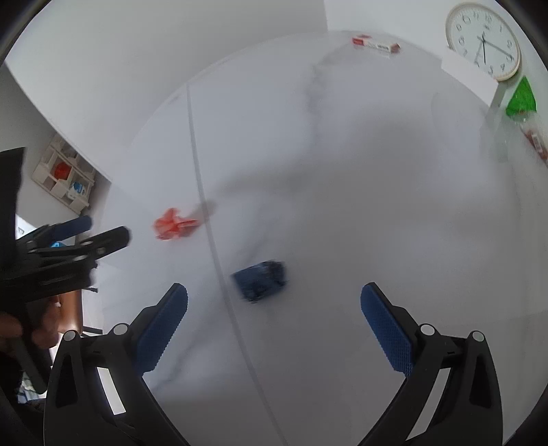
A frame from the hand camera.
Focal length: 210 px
In reality, the blue scrap at (261, 280) is 5 cm wide.
Relative to the camera, the blue scrap at (261, 280) sits at a depth of 19 cm.
